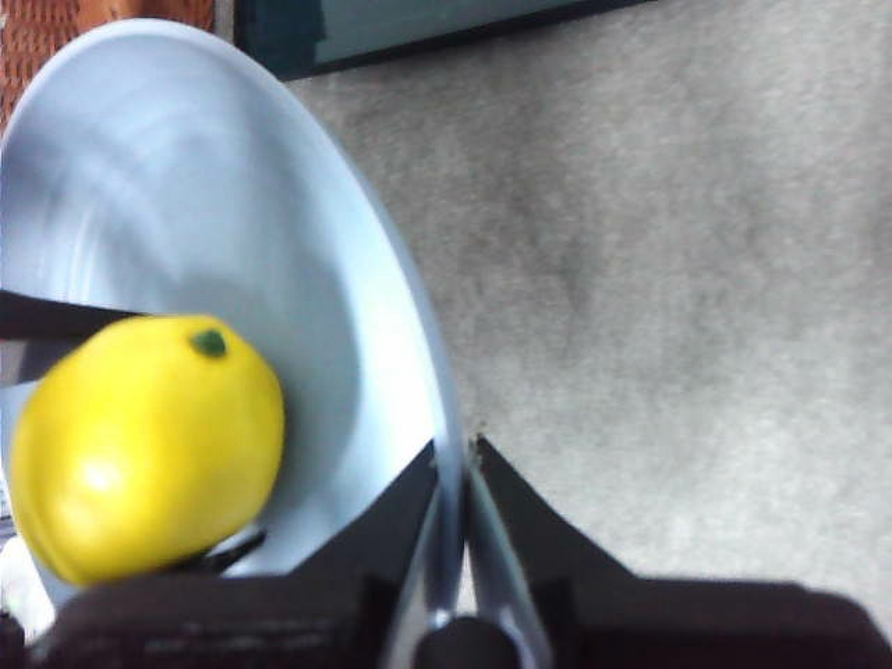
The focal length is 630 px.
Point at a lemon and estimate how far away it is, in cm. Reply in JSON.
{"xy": [147, 439], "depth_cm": 14.3}
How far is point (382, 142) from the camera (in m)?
0.26
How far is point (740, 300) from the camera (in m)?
0.18
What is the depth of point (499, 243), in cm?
23.1
